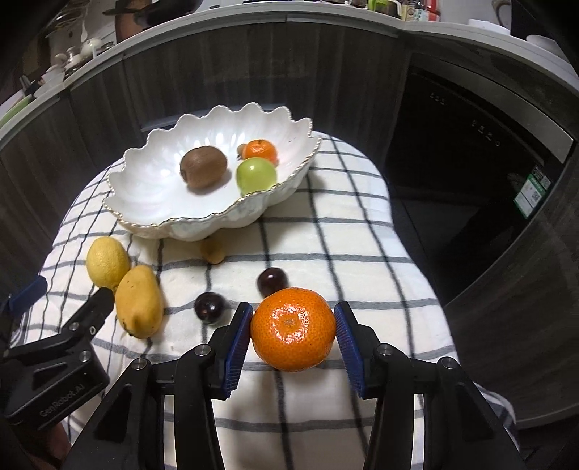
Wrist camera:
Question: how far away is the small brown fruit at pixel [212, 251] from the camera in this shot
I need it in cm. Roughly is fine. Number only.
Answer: 21

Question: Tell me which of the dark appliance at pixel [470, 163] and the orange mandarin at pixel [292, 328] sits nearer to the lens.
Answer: orange mandarin

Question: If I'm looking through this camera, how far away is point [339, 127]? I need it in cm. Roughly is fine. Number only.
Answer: 72

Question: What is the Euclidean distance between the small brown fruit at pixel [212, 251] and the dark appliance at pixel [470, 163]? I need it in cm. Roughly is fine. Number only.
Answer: 52

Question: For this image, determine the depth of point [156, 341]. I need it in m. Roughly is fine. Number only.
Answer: 0.16

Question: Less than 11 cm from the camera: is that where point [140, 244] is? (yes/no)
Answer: No.

